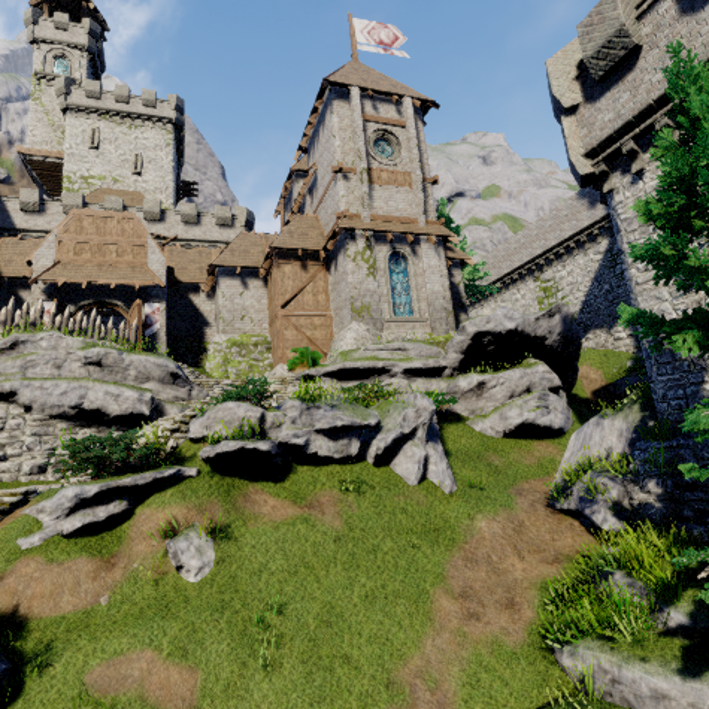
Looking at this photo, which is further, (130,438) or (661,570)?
(130,438)

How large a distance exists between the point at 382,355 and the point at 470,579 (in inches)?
481

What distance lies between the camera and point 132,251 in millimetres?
27318

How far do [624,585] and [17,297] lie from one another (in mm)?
31407

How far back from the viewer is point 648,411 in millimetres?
12704

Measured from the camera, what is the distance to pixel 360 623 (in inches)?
405

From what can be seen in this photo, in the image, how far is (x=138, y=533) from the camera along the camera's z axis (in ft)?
37.7

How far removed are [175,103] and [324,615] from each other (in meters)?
54.3

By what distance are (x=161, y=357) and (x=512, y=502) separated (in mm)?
14182

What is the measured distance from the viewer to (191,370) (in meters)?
25.7

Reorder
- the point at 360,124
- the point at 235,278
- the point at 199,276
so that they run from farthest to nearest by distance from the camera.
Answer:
the point at 199,276
the point at 235,278
the point at 360,124

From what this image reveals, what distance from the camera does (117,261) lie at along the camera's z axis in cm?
2686

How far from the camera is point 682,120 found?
7.41 meters

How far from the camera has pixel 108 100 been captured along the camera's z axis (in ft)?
159

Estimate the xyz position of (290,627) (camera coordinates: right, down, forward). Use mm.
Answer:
(-1277, 5533, 10096)

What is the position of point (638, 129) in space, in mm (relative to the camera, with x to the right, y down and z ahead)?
(7358, -5852, 11769)

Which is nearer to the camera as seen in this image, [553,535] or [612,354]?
[553,535]

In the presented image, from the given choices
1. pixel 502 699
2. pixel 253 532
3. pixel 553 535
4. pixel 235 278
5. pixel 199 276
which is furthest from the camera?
pixel 199 276

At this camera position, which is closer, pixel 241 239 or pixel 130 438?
pixel 130 438

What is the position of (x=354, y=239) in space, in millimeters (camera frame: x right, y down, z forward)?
(53, -6174, 25163)

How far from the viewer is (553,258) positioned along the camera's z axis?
32761 millimetres

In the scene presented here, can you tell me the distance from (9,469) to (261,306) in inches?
608

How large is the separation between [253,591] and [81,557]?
12.5ft
